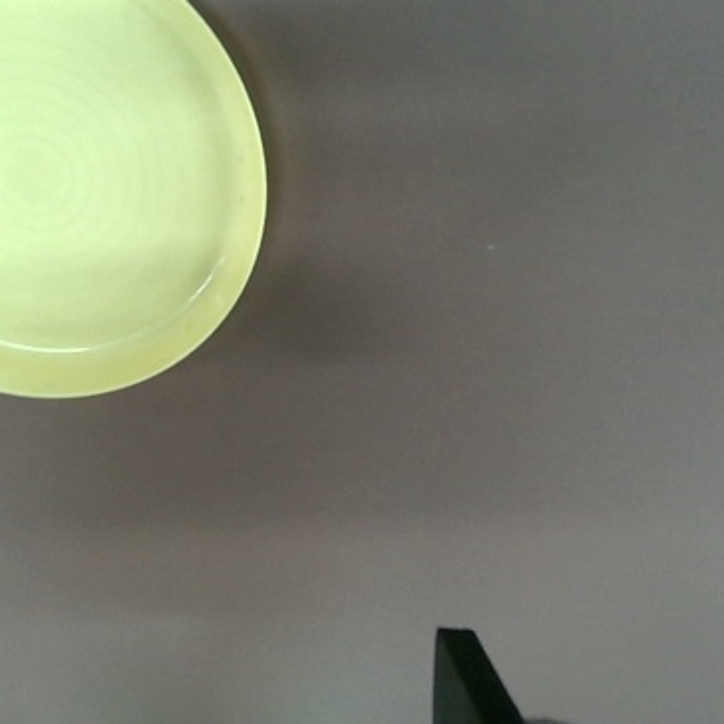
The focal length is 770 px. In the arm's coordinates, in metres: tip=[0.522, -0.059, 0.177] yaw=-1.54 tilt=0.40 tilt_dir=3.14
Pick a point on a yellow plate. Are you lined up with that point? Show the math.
Yellow plate: pixel (10, 140)
Going straight down, the gripper lands at: (239, 297)
Gap right in the image ≈ -0.087 m
Gap up in the image ≈ 0.063 m
Image right, in the arm's axes = (cos(yaw), sin(yaw)) = (cos(-1.54), sin(-1.54)) = (0.031, -1.000)
Image up, in the arm's axes = (-sin(yaw), cos(yaw)) = (1.000, 0.031)
Move = gap right · image right + gap up · image up = -0.087 · (0.031, -1.000) + 0.063 · (1.000, 0.031) = (0.060, 0.089) m
Target = tip + move = (0.522, -0.059) + (0.060, 0.089) = (0.582, 0.030) m
Distance to move = √(0.060² + 0.089²) = 0.107 m
Lined up (within 0.02 m)? 0.107 ≥ 0.02, so no
